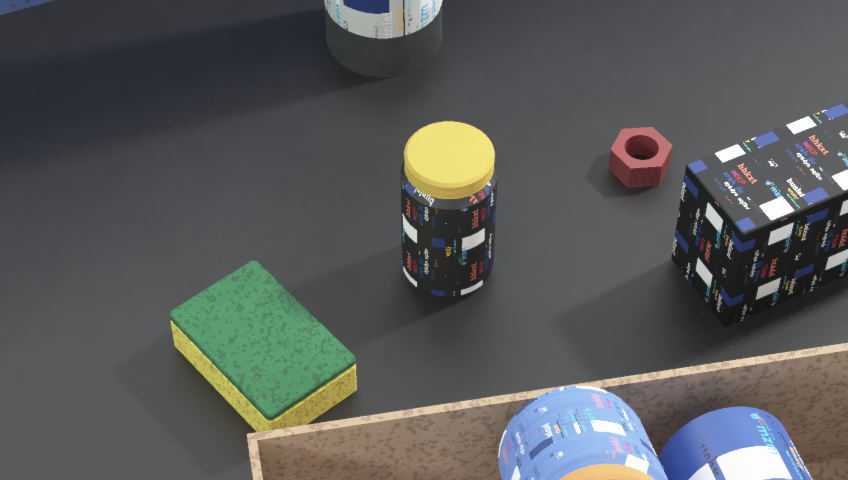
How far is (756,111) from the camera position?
1.342 meters

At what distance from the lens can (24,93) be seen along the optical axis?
1.355 m

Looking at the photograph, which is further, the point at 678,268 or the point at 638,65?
the point at 638,65

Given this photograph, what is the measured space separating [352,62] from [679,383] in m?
0.433

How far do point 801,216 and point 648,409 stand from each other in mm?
185

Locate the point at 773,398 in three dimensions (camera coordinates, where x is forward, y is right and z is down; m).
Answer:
(1.075, 0.206, 0.093)

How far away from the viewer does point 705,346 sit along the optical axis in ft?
3.944

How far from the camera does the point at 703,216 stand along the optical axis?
1.181m

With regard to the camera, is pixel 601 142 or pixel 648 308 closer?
pixel 648 308

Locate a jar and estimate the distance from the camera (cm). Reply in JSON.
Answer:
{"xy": [448, 208], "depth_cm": 115.5}

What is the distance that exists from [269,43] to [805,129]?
1.386ft

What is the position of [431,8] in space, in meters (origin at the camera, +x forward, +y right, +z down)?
(1.337, 0.005, -0.170)

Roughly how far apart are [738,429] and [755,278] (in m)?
0.189

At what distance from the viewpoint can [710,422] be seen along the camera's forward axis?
102.6 cm

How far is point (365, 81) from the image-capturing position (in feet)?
4.470

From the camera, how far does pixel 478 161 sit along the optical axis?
3.787 ft

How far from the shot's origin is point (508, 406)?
40.58 inches

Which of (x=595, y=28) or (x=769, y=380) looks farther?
(x=595, y=28)

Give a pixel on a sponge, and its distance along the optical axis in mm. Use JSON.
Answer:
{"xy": [263, 350], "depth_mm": 1156}
